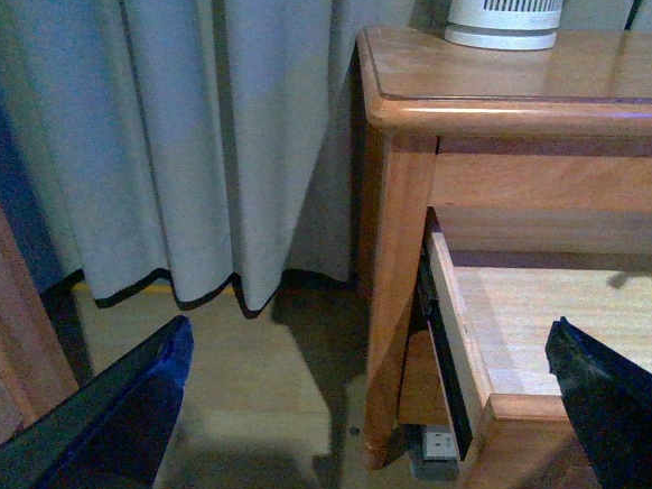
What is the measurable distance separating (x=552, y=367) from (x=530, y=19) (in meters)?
0.495

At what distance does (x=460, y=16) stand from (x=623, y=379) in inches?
20.73

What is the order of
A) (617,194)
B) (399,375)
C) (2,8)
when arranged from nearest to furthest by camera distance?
1. (617,194)
2. (399,375)
3. (2,8)

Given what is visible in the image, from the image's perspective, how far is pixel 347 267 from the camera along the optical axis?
86.5 cm

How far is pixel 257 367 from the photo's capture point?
2.504ft

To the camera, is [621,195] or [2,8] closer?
[621,195]

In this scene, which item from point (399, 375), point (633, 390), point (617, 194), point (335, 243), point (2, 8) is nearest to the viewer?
point (633, 390)

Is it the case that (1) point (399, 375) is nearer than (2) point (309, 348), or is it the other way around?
(1) point (399, 375)

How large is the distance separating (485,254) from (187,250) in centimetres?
53.3

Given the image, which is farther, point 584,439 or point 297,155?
point 297,155

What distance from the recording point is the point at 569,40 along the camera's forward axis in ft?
1.770

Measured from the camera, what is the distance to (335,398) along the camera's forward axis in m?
0.710

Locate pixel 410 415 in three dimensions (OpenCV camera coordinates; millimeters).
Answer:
(99, 201, 524)

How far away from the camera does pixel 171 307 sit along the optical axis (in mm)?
884

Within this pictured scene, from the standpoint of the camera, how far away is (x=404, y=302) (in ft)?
1.353

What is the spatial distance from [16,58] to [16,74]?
25 mm

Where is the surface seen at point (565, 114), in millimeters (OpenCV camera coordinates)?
(163, -88, 300)

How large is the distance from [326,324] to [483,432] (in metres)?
0.647

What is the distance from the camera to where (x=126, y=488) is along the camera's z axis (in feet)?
0.251

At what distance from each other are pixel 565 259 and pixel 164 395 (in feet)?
1.360

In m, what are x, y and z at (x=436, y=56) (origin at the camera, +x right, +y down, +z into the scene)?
(0.112, -0.190, 0.450)

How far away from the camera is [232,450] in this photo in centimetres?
63.9

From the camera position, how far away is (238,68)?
0.614 metres
